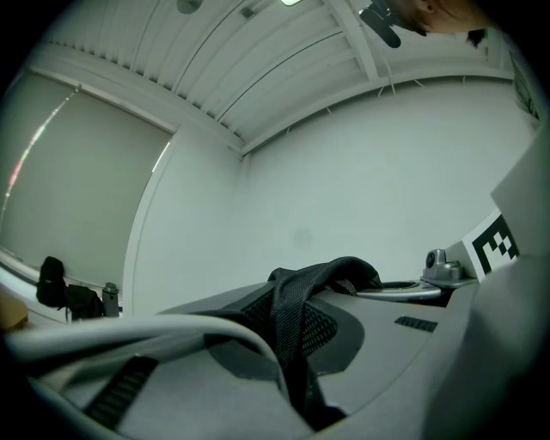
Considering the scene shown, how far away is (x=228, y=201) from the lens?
60.69 inches

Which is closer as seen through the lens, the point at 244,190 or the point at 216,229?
the point at 216,229

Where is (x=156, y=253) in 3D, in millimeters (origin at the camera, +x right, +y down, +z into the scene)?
(-1036, 302, 872)

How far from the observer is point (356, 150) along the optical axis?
87.6 cm

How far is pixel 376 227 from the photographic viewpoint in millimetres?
676

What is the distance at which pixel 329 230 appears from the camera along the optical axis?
2.806ft

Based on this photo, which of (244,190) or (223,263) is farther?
(244,190)

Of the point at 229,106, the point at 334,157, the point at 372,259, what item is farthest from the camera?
the point at 229,106

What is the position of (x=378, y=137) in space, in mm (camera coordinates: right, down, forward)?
(817, -652, 777)

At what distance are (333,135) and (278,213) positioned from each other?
91.6 cm

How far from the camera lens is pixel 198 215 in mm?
1235

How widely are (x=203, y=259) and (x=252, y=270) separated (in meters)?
0.533

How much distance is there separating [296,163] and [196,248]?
1315 mm

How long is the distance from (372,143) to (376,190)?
0.432 metres

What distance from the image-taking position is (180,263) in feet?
3.359

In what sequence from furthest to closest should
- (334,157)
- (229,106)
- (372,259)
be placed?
(229,106) > (334,157) > (372,259)

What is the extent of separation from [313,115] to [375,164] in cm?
104.3

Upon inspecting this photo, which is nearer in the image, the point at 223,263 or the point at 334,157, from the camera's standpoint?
the point at 334,157

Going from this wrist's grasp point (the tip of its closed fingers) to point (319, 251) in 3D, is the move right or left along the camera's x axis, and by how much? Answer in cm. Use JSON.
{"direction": "right", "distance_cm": 28.7}

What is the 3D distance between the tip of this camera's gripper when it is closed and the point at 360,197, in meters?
0.899

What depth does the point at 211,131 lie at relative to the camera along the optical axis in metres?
1.349

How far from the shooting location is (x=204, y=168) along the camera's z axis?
52.61 inches

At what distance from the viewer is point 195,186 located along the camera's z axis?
4.048 ft

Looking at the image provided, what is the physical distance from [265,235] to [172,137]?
5.171 feet

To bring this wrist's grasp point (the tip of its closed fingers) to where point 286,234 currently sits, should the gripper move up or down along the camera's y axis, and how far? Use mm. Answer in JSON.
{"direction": "down", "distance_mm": 70}

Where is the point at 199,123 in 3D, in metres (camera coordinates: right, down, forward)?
(-0.919, -1.155, 1.216)

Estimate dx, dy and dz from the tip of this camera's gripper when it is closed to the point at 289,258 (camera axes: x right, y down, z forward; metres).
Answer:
(0.091, 0.250, 0.869)
